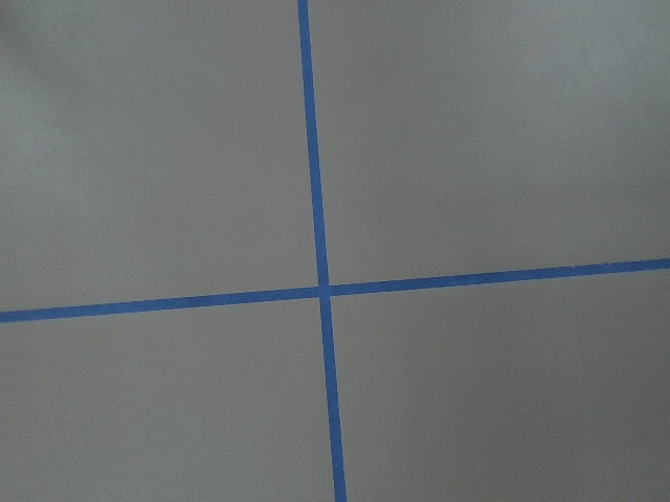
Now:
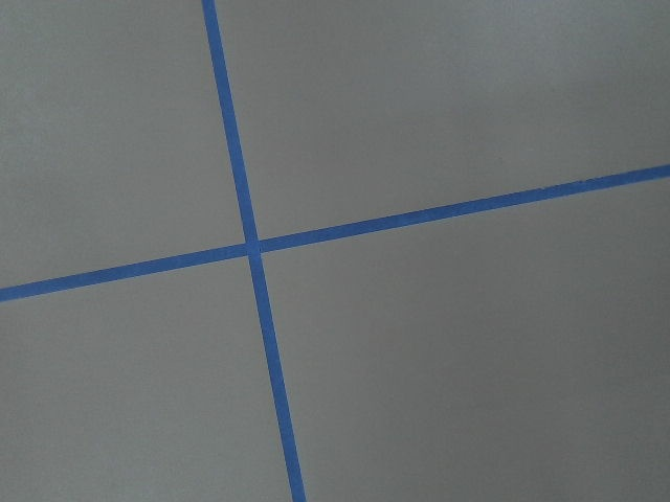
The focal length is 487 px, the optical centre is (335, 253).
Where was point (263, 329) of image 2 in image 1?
[325, 362]
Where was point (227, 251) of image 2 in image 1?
[302, 292]
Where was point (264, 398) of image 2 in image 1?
[320, 422]
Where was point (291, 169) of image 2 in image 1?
[362, 230]
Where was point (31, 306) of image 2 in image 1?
[135, 321]
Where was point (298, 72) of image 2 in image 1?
[376, 152]
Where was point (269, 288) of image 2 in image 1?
[334, 326]
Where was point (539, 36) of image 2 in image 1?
[577, 140]
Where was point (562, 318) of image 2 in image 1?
[583, 380]
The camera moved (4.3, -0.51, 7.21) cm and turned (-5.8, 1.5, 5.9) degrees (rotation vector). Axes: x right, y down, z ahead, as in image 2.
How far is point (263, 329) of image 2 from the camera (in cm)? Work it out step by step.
In image 1: (325, 362)
Lens distortion: small
Without the rotation = (325, 362) rotated by (5.8, -1.5, -5.9) degrees = (321, 312)
Disparity in x = 321 − 263 = 58 px
Pixels from centre = 321 − 335 = -14 px
Depth = (focal length × move right − pixels from centre × move ahead) ÷ disparity = (487 × 4.3 − (-14) × 7.21) ÷ 58 = (2094.1 − (-100.94)) ÷ 58 = 2195.04 ÷ 58 = 37.8 cm
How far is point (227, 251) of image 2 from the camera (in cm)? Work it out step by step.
In image 1: (302, 292)
Lens distortion: small
Without the rotation = (302, 292) rotated by (5.8, -1.5, -5.9) degrees = (291, 247)
Disparity in x = 291 − 227 = 64 px
Pixels from centre = 291 − 335 = -44 px
Depth = (focal length × move right − pixels from centre × move ahead) ÷ disparity = (487 × 4.3 − (-44) × 7.21) ÷ 64 = (2094.1 − (-317.24)) ÷ 64 = 2411.34 ÷ 64 = 37.7 cm
